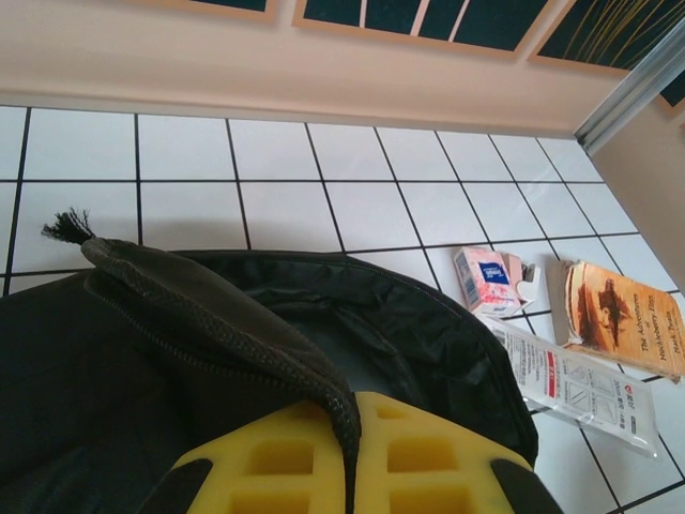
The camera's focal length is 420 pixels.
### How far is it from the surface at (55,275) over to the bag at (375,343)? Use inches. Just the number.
11

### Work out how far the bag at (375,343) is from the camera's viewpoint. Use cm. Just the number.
36

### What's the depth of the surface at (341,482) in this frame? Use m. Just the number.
0.06

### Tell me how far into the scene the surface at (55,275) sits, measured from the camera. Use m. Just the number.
0.35

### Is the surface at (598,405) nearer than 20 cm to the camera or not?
nope

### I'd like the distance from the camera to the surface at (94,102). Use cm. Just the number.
46

